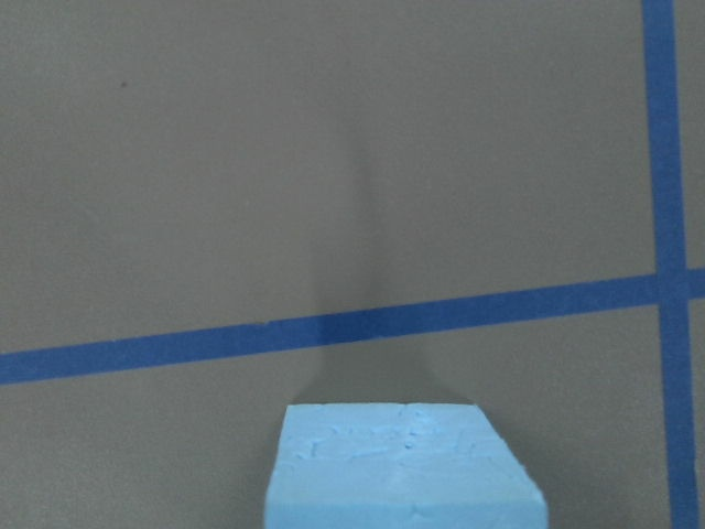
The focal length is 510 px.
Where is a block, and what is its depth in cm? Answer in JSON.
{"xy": [386, 465], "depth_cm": 12.5}
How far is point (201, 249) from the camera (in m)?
0.160
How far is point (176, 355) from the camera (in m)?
0.163
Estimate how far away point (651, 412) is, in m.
0.170
